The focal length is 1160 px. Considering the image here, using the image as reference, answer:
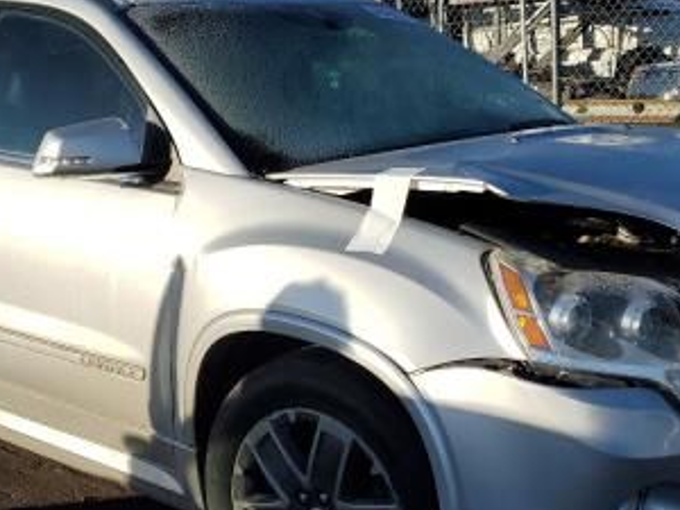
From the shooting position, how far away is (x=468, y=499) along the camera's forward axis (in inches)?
99.9

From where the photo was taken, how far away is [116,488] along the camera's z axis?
420 centimetres

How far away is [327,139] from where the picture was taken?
3.40 meters

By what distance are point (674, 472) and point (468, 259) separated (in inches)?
24.8

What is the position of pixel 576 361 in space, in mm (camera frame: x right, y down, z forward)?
(504, 227, 2476)

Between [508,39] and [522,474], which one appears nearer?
[522,474]

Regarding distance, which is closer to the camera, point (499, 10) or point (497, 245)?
point (497, 245)

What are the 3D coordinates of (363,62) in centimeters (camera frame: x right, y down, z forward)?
(8, -64, 387)

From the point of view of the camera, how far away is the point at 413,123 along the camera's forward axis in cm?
367

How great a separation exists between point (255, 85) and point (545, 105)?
1.22 meters

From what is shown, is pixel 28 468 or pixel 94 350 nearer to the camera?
pixel 94 350

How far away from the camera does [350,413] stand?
272 cm

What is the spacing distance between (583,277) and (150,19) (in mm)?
1697

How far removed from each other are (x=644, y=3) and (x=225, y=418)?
9768 mm

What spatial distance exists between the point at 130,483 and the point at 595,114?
7298 mm

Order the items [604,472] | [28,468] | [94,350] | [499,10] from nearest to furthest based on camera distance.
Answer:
[604,472]
[94,350]
[28,468]
[499,10]

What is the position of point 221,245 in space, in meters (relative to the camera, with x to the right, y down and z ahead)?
(-0.31, -0.02, 3.02)

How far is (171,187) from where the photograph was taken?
320cm

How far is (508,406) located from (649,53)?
9.78 metres

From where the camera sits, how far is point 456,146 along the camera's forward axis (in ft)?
11.2

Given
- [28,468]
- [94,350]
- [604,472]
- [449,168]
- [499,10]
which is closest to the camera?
[604,472]

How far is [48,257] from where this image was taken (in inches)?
135

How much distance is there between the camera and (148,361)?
3.22m
